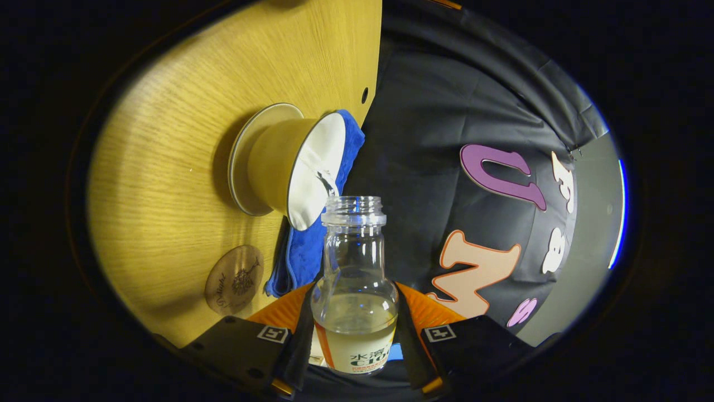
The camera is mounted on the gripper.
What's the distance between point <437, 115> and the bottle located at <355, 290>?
Roughly 58.6 cm.
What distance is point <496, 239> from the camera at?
Roughly 42.1 cm.
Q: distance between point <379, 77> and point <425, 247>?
Roughly 65.3 cm.
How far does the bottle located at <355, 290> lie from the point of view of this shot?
Roughly 9.9 cm.
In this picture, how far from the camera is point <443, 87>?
Roughly 45.8 cm.
